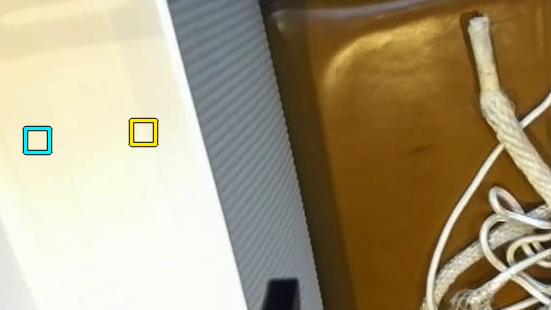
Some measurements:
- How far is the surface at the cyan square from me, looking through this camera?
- 597 millimetres
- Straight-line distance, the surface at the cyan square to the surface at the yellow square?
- 91 millimetres
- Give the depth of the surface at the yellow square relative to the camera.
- 570 millimetres
